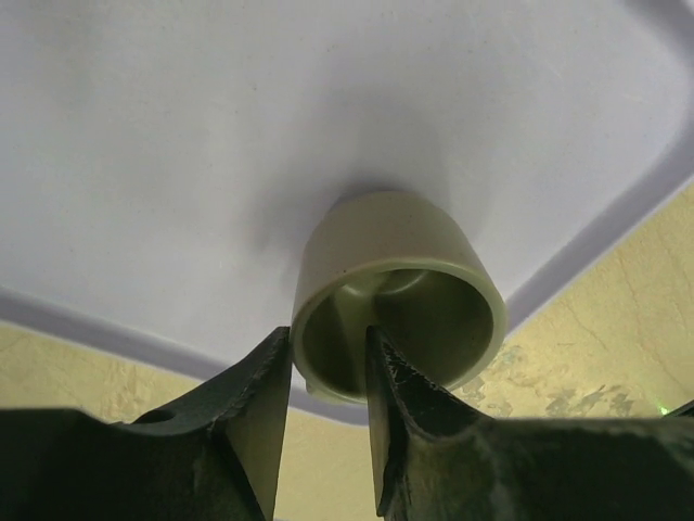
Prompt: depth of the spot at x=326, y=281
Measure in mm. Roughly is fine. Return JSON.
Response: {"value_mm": 128}

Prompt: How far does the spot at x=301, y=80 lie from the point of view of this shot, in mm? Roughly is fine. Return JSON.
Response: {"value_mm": 132}

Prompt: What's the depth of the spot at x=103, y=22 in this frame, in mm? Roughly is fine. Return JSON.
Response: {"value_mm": 119}

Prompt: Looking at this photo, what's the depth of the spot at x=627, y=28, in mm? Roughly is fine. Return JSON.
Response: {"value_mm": 127}

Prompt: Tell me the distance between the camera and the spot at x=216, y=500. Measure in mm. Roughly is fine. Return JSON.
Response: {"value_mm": 63}

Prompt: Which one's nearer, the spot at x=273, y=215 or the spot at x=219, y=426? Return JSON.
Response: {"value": "spot at x=219, y=426"}

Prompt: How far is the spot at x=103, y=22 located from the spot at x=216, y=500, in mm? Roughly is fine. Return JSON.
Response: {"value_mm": 129}

